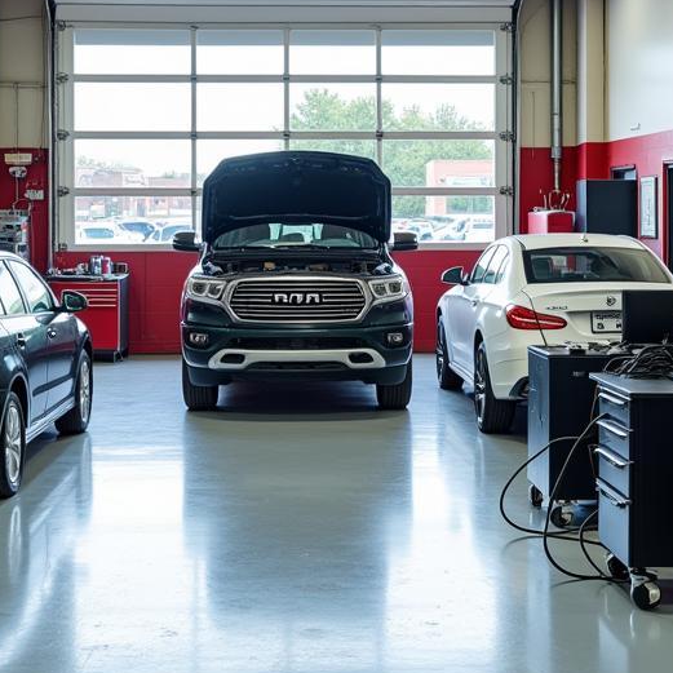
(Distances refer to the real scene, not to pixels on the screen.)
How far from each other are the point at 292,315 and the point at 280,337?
0.20 metres

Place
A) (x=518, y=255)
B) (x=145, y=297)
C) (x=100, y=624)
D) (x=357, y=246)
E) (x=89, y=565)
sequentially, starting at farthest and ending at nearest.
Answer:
(x=145, y=297) → (x=357, y=246) → (x=518, y=255) → (x=89, y=565) → (x=100, y=624)

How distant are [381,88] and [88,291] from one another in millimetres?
4863

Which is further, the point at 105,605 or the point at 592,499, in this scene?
the point at 592,499

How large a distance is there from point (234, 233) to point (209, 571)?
16.6 feet

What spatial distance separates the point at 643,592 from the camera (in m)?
4.71

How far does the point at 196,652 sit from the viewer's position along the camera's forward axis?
4.21 metres

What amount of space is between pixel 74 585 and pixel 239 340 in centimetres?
408

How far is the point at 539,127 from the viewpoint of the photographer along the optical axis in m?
15.4

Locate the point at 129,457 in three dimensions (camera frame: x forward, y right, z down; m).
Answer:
(7.76, -1.42, 0.83)

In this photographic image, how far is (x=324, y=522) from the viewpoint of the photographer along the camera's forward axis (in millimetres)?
6078

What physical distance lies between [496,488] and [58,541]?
8.64ft

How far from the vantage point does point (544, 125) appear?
15.4 metres

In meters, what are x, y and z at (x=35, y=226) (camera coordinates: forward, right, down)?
(15.12, -4.08, -1.49)

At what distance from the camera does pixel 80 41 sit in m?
15.1

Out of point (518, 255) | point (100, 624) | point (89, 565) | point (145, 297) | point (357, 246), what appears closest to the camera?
point (100, 624)

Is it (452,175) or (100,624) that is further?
(452,175)

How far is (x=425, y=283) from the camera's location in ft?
50.1

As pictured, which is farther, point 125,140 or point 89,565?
point 125,140

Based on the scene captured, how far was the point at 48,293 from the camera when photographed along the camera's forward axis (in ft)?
25.9

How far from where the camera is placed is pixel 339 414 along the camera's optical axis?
31.4 ft

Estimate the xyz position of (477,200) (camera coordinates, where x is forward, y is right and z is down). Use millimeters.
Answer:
(15564, 1940, -1880)

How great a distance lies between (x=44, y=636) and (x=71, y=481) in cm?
274
